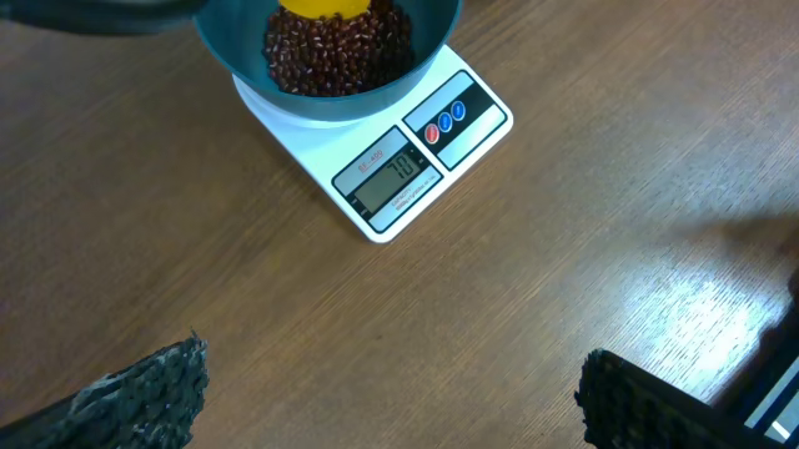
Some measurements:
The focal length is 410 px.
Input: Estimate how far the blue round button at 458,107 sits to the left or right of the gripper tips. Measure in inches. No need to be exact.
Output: Best guess: 2 inches right.
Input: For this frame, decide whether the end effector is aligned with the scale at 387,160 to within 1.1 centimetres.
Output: No.
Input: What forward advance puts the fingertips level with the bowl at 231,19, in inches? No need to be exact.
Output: 10 inches.
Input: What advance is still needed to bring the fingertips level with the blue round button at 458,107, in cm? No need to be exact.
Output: Around 26 centimetres to go.
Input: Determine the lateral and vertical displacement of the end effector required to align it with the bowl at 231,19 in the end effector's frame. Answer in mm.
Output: Shift 118 millimetres left and 78 millimetres up.
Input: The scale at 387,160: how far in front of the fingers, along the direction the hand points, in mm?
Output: 232 millimetres more.
